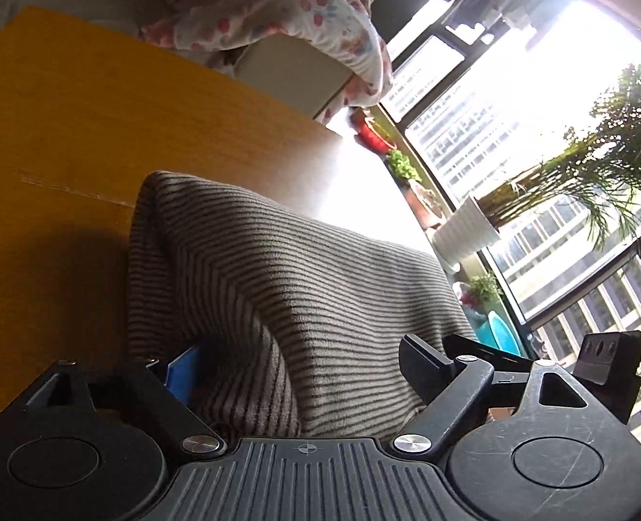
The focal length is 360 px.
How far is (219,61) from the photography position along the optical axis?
600 mm

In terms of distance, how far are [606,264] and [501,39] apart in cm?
191.8

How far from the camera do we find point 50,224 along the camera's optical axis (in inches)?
5.86

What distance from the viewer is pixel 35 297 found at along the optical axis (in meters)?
0.125

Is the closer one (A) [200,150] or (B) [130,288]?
(B) [130,288]

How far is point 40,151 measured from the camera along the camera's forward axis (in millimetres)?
164

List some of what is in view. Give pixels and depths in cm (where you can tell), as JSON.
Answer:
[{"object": "folded striped garment", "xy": [295, 282]}, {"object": "wooden table", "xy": [26, 138], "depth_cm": 15.9}]

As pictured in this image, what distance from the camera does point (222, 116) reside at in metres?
0.336

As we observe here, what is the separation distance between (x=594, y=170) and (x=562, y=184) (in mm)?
219

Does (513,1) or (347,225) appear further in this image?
(513,1)

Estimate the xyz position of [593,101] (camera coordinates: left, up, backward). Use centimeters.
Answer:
(-169.6, 95.8, -156.4)

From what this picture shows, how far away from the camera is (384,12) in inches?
41.83

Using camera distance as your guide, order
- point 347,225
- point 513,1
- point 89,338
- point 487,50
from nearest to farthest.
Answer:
point 89,338 < point 347,225 < point 513,1 < point 487,50

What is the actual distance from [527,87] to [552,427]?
2784 mm

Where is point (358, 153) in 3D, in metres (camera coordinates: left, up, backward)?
(-0.061, 0.169, -0.553)

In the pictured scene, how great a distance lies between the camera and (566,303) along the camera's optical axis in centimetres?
178.0

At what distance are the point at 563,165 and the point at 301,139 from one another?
182.0cm

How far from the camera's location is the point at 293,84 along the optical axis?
2.260ft
